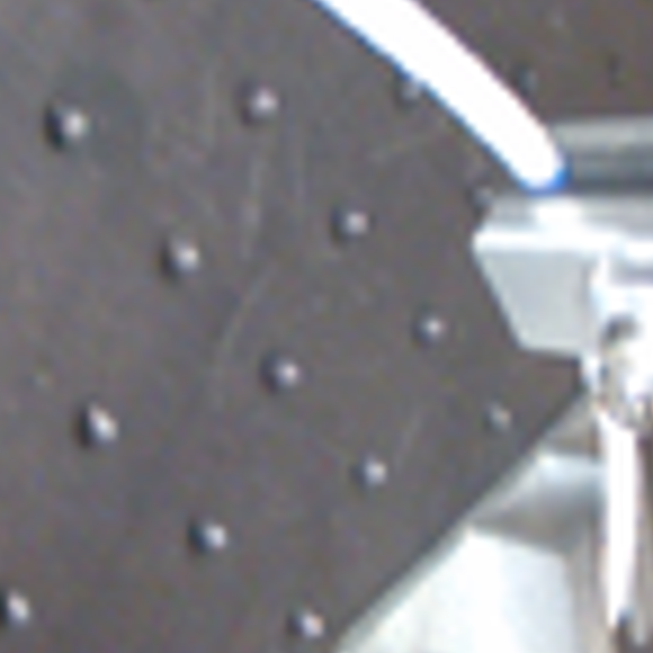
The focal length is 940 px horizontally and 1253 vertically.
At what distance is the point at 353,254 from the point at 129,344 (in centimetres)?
4.5

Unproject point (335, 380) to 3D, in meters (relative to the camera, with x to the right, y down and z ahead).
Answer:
(0.002, 0.007, 0.167)

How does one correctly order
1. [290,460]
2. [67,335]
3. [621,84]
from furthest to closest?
[621,84], [290,460], [67,335]

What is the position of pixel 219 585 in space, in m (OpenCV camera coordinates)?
(-0.018, 0.033, 0.154)

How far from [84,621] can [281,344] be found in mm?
48

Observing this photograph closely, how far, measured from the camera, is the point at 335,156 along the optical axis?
0.166 m

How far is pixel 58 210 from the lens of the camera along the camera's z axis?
0.443 feet

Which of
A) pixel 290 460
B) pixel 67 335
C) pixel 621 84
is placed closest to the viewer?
pixel 67 335

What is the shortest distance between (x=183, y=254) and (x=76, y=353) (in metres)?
0.022

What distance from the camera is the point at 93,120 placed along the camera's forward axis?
138 mm

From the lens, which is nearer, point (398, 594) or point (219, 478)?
point (219, 478)

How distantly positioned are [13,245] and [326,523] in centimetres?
6.8

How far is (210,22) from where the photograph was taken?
0.491 feet

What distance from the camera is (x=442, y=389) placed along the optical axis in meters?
0.183

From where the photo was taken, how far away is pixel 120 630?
0.143m

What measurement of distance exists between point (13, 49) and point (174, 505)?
0.059 meters

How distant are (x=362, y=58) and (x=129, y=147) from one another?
1.92 inches

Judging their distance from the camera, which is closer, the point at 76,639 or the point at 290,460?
the point at 76,639

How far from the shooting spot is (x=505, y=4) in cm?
19.2

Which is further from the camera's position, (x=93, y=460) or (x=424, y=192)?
(x=424, y=192)

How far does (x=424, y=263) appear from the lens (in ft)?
0.590

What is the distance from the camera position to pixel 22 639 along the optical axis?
0.133m

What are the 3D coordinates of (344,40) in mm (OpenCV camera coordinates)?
(3, -39, 167)
